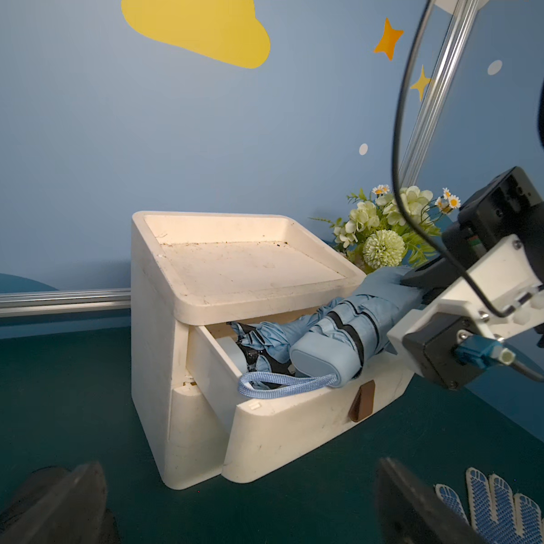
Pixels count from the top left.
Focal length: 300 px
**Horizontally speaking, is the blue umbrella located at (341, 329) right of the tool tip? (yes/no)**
yes

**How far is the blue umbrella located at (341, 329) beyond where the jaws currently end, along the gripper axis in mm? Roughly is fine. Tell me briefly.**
Estimated 137 millimeters.

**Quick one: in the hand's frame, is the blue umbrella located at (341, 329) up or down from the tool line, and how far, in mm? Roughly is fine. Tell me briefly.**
You'd move 46 millimeters down.

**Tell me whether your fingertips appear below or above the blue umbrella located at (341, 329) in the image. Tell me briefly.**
The fingertips appear below the blue umbrella located at (341, 329) in the image.

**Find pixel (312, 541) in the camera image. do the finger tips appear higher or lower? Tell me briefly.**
In the camera image, the finger tips appear higher than pixel (312, 541).

